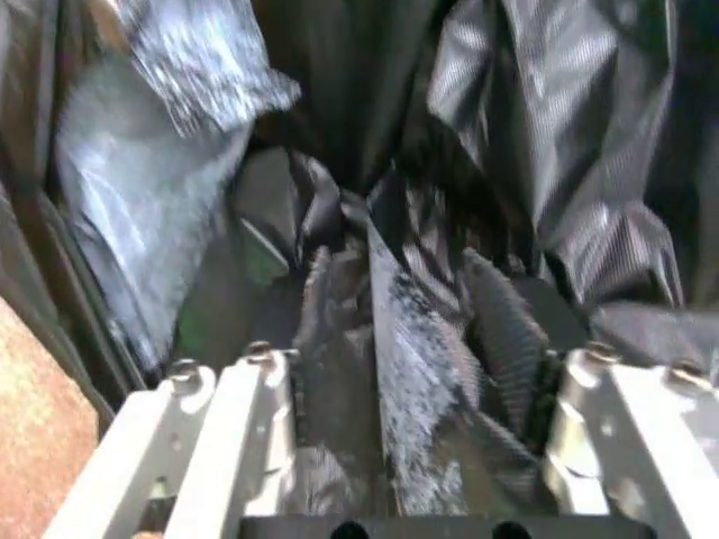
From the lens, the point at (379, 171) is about 191 mm away.
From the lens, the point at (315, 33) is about 175 mm away.
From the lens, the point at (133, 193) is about 145 mm away.
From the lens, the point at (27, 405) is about 500 mm away.
